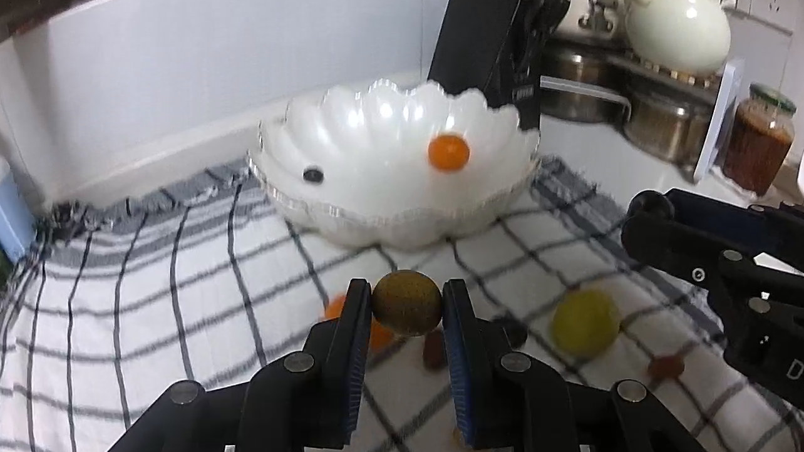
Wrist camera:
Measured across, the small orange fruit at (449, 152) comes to 4.7 cm.
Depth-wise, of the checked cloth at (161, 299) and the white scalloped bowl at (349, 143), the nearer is the checked cloth.
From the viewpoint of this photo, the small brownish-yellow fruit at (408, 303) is 11.3 cm away.
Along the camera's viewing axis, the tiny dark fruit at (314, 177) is 40.3 cm out.
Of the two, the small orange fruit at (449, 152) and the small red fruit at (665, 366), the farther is the small orange fruit.
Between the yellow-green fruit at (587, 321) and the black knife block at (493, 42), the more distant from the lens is the black knife block.
